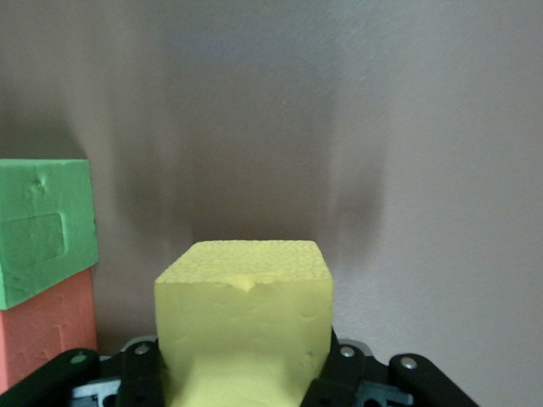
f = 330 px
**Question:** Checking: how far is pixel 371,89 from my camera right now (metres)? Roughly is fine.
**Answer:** That's 0.16 metres.

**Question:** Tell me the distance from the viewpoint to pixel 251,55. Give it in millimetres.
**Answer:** It's roughly 166 millimetres from the lens.

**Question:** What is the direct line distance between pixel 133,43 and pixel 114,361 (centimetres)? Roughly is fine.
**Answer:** The distance is about 15 centimetres.

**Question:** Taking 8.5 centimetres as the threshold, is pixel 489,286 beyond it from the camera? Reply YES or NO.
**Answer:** YES.

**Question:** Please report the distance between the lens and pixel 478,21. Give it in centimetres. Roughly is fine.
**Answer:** 15 centimetres or so.

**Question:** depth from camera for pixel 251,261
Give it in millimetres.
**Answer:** 121 millimetres, roughly.

